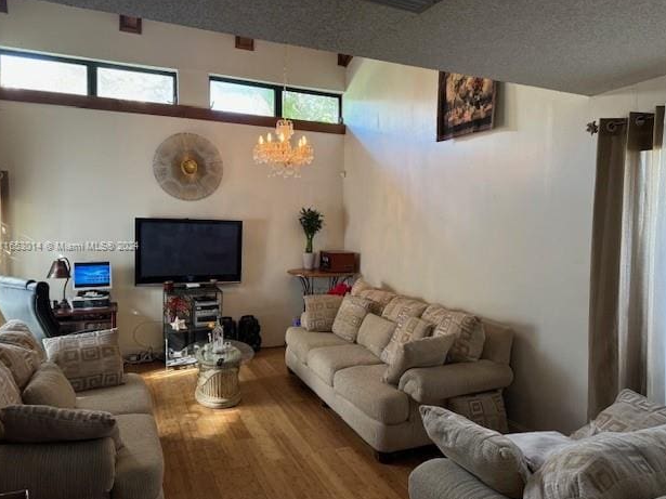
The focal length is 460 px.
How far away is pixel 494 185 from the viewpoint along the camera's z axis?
3626 mm

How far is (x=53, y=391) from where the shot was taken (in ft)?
7.70

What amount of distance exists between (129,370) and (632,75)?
201 inches

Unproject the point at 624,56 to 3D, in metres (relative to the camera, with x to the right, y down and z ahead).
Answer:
(1.37, -0.90, 2.14)

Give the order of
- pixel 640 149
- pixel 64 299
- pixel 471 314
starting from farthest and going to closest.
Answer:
pixel 64 299 > pixel 471 314 > pixel 640 149

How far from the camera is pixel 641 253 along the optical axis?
250 centimetres

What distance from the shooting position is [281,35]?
1.96 metres

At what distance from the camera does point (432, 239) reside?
437 centimetres

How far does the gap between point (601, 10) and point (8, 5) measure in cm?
542

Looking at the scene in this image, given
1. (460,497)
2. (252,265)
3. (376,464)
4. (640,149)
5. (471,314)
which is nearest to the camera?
(460,497)

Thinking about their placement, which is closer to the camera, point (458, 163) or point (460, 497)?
point (460, 497)

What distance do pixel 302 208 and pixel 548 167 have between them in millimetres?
3460

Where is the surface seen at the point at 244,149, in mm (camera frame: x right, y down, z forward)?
(-1101, -1236, 5710)

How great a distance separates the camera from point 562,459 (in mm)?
1460

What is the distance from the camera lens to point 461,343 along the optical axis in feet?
11.0

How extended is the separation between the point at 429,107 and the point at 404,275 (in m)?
1.71

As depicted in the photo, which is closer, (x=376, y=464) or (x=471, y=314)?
(x=376, y=464)

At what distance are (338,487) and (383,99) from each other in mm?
4052

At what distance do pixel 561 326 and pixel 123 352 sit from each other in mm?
4529

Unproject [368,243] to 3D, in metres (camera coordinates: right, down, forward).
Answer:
(0.44, -0.08, 5.63)

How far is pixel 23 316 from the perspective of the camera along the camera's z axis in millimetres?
3867

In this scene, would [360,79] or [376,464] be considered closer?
[376,464]

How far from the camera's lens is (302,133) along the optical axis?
19.8ft
